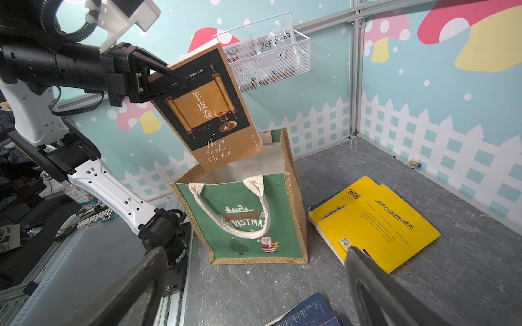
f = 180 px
Operator: Measuring distance in pixels from the image's bottom edge, which of the brown book or the white handle is farther?
Robot: the brown book
Operator: Reading the image from its top edge downward, does the brown book come before the white handle?
Robot: yes
